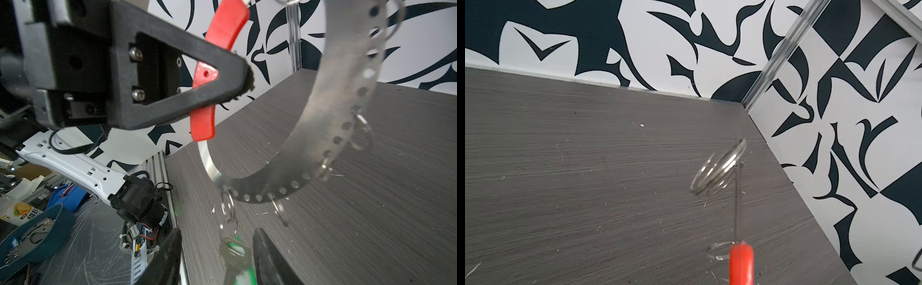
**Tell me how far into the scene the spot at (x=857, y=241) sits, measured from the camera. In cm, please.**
66.1cm

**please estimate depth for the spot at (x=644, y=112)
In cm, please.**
66.3cm

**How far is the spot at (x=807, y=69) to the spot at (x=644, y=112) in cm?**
48.7cm

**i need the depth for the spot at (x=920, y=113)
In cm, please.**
55.7cm

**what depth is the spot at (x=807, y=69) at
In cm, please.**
79.4cm

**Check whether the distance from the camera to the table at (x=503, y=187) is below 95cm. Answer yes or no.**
Yes

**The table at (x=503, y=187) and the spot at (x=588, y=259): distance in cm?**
14.6cm

